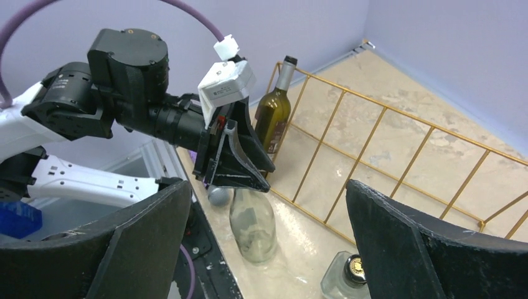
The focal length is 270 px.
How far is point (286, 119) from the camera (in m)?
0.593
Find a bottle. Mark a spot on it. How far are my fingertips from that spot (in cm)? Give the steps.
Where the fingertips would meet: at (265, 201), depth ≈ 14.8 cm
Bottle: at (274, 109), depth ≈ 57.3 cm
Ahead = object depth − fingertip depth = 57.3 − 14.8 = 42.5 cm
Right of the fingertips ≈ 1.3 cm
Down from the fingertips ≈ -11.9 cm
Total distance = √(ahead² + right² + down²) = √(42.5² + 1.3² + (-11.9)²) = 44.2 cm
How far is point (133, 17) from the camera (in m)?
0.558
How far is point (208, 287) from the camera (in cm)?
55.4
